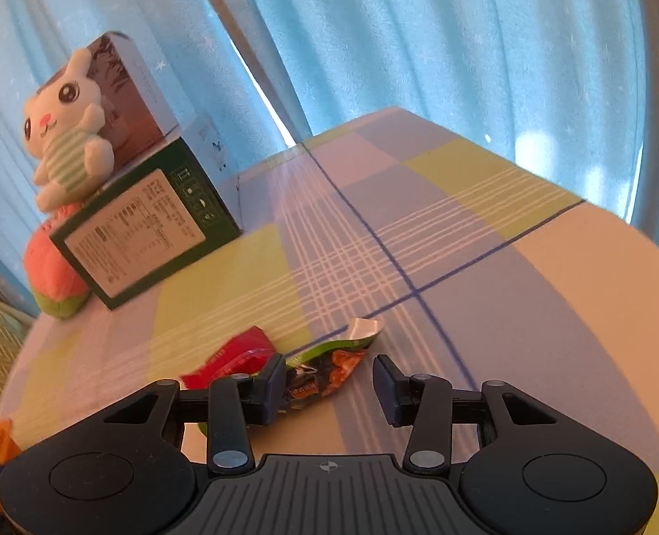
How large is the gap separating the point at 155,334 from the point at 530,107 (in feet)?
2.431

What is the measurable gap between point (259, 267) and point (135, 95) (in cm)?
29.7

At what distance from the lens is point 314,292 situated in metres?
0.250

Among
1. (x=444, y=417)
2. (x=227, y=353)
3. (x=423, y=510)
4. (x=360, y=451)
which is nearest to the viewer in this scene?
(x=423, y=510)

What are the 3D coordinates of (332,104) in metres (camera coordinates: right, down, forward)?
(0.007, -0.311, 0.589)

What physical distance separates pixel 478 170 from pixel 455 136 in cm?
9.3

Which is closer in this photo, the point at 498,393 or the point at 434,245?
the point at 498,393

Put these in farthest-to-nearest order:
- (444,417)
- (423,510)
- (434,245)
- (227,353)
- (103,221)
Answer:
1. (103,221)
2. (434,245)
3. (227,353)
4. (444,417)
5. (423,510)

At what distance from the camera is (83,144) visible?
0.923 feet

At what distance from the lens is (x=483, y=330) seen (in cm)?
17.5

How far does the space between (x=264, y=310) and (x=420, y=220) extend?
0.469 ft

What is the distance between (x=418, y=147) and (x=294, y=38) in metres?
0.345

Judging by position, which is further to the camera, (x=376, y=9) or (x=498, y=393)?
(x=376, y=9)

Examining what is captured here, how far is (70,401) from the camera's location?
264 millimetres

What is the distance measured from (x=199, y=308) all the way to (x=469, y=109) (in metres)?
0.573

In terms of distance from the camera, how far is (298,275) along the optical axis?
0.272m

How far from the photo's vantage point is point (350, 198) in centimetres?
33.1

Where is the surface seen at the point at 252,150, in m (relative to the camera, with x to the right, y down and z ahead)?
(-0.136, -0.209, 0.564)

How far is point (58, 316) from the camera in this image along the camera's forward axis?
40.3 cm

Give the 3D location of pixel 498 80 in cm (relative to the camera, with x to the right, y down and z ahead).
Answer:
(31.1, -35.1, 49.6)

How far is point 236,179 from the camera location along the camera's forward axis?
49.7 cm

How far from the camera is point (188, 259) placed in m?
0.354

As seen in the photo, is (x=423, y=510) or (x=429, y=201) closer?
(x=423, y=510)
